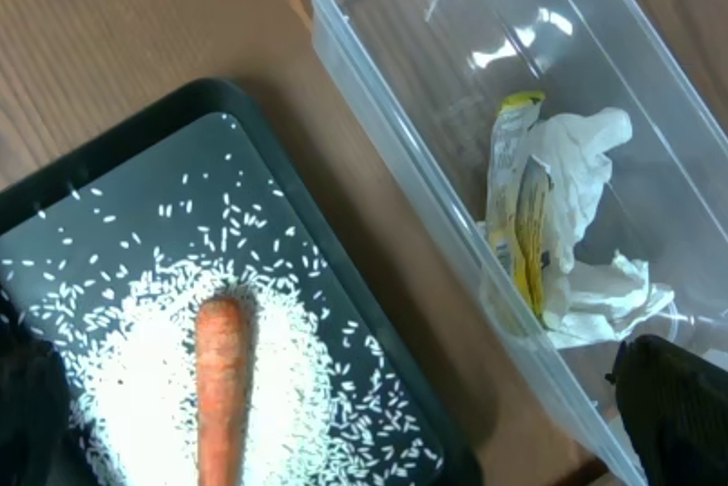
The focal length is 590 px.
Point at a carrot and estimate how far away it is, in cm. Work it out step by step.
Position in the image: (221, 332)
Opposite edges: (198, 392), (245, 392)
Apparent size = 245 − 198 = 47 px
True size ≈ 2.5 cm
Depth = focal length × true size / apparent size = 590 × 2.5 / 47 = 31.4 cm
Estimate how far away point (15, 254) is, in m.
0.326
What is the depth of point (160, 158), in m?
0.341
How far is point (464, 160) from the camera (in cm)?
36.5
